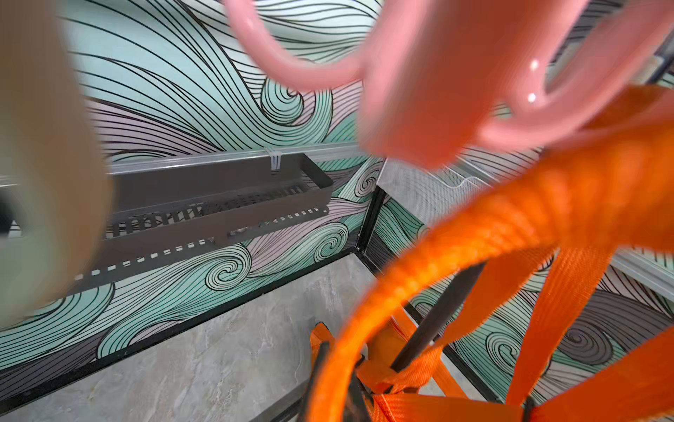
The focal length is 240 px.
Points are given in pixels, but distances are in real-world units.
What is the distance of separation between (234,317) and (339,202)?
1.337 feet

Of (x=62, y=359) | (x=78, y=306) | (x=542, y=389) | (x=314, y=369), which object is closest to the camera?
(x=314, y=369)

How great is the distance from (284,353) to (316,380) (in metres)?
0.57

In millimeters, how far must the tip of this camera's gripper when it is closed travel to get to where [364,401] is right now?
33

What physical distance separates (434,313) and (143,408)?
1.838ft

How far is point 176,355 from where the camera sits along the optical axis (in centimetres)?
52.1

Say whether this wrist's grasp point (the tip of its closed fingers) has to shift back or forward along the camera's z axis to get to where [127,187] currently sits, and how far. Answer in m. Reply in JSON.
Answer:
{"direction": "forward", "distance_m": 0.244}

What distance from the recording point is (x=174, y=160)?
1.235 feet

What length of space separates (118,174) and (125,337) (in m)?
0.39

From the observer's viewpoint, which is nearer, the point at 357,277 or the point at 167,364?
the point at 167,364

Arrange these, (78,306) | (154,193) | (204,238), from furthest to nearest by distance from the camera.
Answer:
(78,306) → (154,193) → (204,238)

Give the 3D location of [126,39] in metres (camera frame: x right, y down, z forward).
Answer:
(-0.251, -0.201, 0.288)

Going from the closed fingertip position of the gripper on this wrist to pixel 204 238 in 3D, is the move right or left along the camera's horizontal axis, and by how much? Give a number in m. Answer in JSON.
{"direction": "left", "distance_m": 0.172}

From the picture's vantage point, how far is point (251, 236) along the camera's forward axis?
1.208 feet

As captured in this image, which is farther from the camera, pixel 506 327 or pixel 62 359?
pixel 506 327

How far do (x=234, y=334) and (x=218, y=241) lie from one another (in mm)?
349

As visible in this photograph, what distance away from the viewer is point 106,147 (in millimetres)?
331

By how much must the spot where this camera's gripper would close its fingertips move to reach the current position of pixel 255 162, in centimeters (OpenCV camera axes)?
(-14.4, -14.2, 34.5)

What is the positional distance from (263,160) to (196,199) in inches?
5.22

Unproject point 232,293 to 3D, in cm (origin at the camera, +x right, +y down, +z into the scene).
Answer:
(-27.5, 20.0, 65.2)

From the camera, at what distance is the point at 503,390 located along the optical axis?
0.62 m

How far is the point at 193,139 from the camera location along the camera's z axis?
15.41 inches

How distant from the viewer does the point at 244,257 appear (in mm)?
614

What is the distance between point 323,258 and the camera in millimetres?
834

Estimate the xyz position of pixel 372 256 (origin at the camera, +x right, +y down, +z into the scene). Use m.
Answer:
(0.152, 0.146, 0.906)

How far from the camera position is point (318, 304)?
68.4 centimetres

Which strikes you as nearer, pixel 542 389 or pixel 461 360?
pixel 542 389
